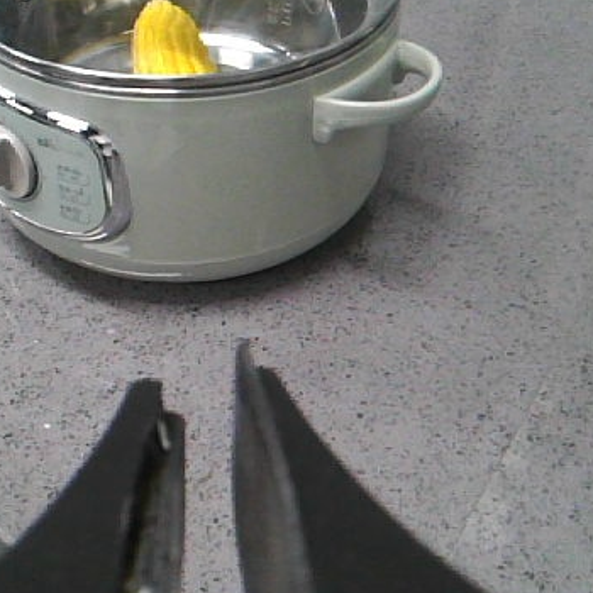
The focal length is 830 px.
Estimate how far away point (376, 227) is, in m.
0.497
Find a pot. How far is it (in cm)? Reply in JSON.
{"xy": [139, 173], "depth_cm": 38.7}
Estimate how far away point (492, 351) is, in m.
0.424
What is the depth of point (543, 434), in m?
0.386
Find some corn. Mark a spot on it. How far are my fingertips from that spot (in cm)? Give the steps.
Where the fingertips would meet: pixel (211, 437), depth: about 11.7 cm
Corn: pixel (166, 46), depth: about 47.8 cm
Forward = object depth - fingertip depth = 47.8 - 11.7 = 36.1 cm
Right of the fingertips: about -1.6 cm
Down from the fingertips: about -12.5 cm
Distance = sqrt(forward^2 + right^2 + down^2) = sqrt(36.1^2 + (-1.6)^2 + (-12.5)^2) = 38.2 cm
